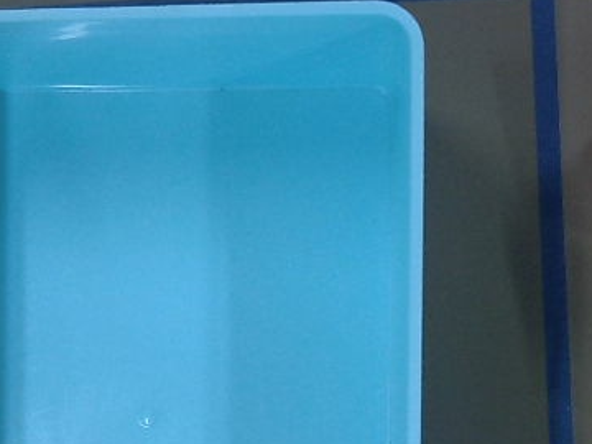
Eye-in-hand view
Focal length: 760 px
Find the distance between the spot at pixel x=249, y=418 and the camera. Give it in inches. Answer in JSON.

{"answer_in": 14.0}

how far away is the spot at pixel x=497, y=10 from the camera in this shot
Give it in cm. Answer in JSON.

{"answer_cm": 33.5}

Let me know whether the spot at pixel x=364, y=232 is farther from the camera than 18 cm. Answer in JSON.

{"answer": true}

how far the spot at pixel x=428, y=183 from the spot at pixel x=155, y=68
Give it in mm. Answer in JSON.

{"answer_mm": 130}

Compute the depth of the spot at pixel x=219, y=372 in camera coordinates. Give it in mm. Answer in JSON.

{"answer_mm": 356}

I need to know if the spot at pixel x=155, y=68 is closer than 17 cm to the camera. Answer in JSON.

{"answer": false}

